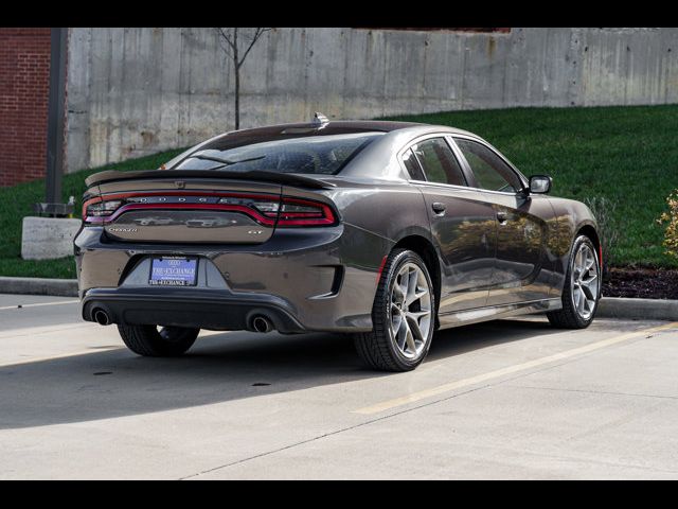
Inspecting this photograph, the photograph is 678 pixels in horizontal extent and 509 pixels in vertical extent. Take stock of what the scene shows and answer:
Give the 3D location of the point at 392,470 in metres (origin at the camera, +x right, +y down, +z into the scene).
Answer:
(0.21, 0.84, 4.96)

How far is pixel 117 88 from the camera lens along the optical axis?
79.4ft

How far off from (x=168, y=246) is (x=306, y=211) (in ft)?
2.73

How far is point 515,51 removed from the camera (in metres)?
22.8

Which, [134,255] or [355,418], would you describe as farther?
[134,255]

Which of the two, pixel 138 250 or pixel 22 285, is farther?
pixel 22 285

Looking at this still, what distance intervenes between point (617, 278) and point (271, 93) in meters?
12.3

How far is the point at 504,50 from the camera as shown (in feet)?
74.9

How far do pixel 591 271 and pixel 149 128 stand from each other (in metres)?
15.2

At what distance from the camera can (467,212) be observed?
8.26 meters

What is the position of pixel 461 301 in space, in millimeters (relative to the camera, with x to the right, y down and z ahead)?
(788, 304, 8203)

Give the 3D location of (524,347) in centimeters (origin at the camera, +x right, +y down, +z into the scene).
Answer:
(130, 65, 889)

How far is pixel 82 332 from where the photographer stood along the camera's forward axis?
390 inches

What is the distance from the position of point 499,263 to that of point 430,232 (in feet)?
3.20

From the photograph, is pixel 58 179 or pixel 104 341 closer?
pixel 104 341

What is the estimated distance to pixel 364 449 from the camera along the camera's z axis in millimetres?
5395

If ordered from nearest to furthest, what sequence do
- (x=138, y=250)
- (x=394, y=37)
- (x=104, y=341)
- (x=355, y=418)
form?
(x=355, y=418), (x=138, y=250), (x=104, y=341), (x=394, y=37)

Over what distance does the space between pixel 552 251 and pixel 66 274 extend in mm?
6837

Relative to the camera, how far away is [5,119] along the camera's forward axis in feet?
81.4

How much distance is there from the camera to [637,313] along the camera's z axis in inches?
425

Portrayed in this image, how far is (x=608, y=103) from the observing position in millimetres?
22828

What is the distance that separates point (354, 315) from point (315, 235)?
1.72ft

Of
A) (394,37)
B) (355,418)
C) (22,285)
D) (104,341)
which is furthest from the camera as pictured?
(394,37)
